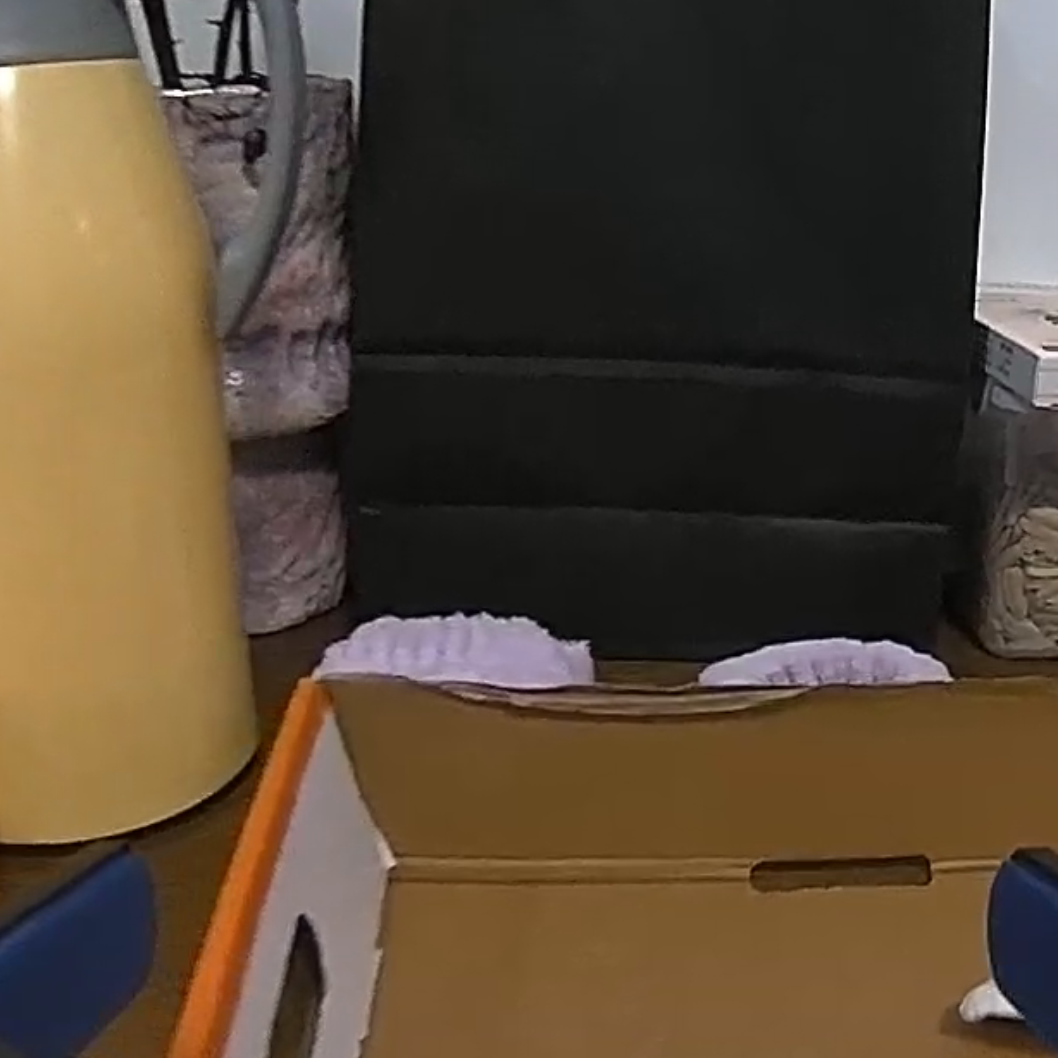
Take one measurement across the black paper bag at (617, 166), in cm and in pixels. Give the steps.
True size ≈ 24.7 cm
Edge pixels: (359, 154), (979, 185)
Apparent size = √((979 - 359)² + (185 - 154)²) = 621 px
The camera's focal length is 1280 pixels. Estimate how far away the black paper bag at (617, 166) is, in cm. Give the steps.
Distance = focal length × true size / apparent size = 1280 × 24.7 / 621 = 50.9 cm
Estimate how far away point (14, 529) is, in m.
0.360
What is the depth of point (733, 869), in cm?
39.0
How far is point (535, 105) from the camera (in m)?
0.483
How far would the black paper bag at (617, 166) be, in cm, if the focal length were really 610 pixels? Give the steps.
Distance = focal length × true size / apparent size = 610 × 24.7 / 621 = 24.3 cm
